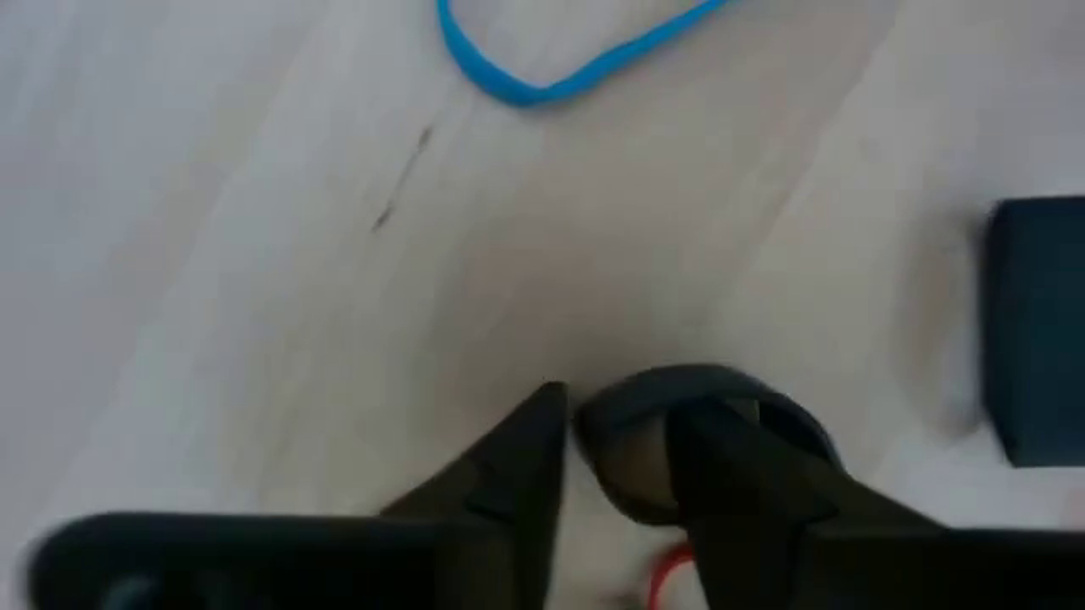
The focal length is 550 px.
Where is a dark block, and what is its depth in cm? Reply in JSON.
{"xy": [1034, 244], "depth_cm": 10.0}
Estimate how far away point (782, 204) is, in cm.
10.8
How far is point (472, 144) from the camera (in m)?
0.100
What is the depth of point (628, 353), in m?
0.108
